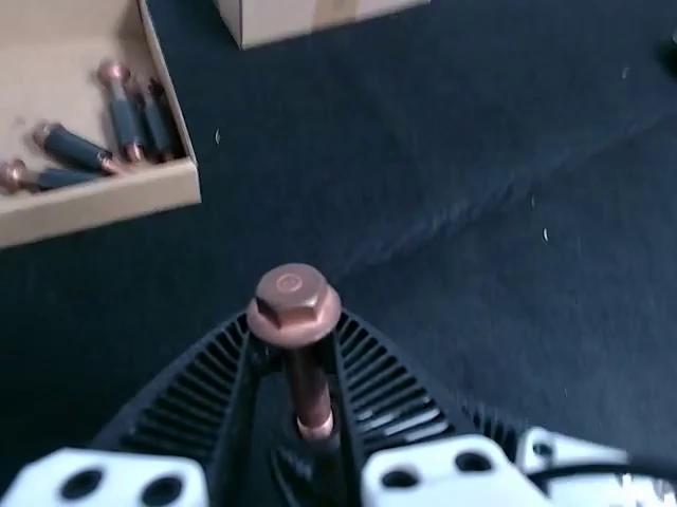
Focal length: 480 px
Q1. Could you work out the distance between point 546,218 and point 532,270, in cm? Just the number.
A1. 4.6

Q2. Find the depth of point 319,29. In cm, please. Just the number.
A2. 38.5

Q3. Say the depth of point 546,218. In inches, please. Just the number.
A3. 13.5

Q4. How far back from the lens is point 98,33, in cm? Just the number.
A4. 33.8

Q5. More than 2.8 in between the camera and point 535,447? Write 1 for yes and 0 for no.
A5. 1

